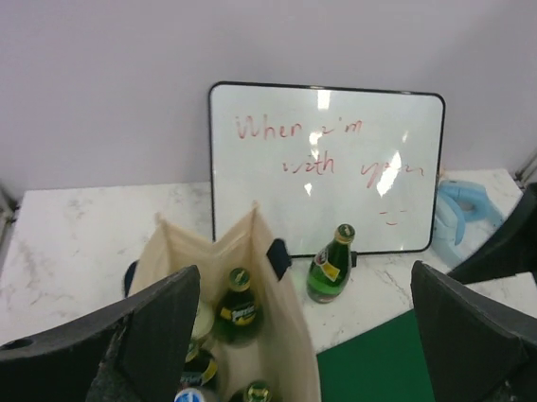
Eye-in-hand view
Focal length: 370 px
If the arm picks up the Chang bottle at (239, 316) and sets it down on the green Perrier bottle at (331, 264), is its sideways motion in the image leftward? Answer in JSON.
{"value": "no"}
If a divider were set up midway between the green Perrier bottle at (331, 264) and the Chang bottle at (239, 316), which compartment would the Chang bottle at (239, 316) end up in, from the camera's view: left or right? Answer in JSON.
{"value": "left"}
